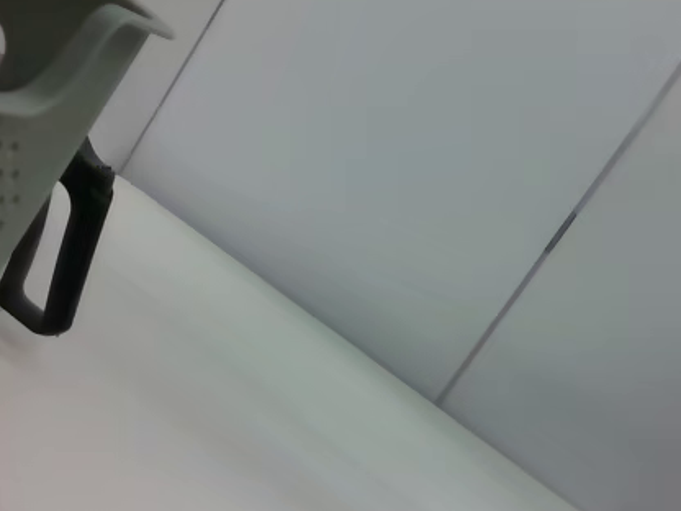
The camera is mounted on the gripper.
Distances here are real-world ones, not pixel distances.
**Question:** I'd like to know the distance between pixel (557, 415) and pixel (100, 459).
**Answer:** 53 cm

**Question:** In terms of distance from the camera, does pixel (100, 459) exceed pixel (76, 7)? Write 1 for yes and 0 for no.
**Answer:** 1

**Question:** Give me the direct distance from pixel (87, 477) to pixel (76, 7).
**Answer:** 20 cm

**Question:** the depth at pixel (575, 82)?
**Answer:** 89 cm

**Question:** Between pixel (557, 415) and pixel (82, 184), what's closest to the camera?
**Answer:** Pixel (82, 184)

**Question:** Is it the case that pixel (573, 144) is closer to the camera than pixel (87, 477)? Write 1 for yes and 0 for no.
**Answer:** 0

